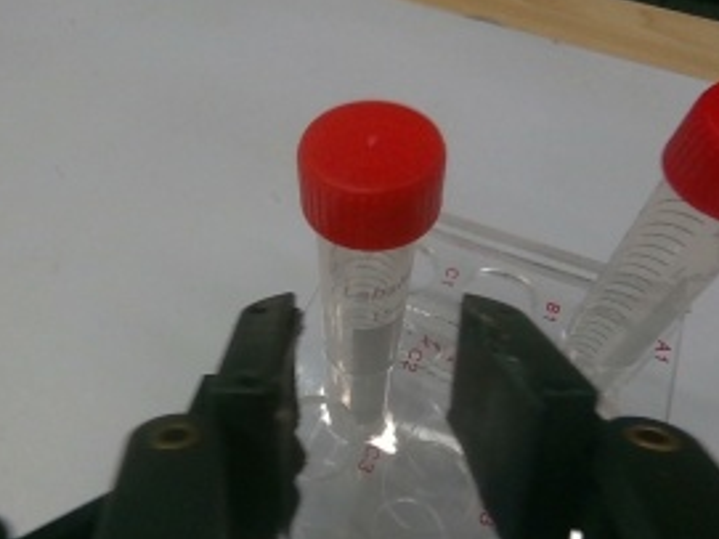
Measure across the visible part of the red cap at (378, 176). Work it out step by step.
Real span ≈ 1.9 cm
Edge pixels: (301, 176), (441, 176)
Span in pixels = 441 − 301 = 140 px
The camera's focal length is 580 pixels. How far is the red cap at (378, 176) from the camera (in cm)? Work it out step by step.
Distance = focal length × real span / span in pixels = 580 × 1.9 / 140 = 7.9 cm
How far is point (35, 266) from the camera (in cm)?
23.2
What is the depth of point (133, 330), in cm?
21.5
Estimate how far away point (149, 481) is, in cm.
6.2
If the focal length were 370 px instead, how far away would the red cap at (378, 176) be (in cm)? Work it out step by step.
Distance = focal length × real span / span in pixels = 370 × 1.9 / 140 = 5.0 cm
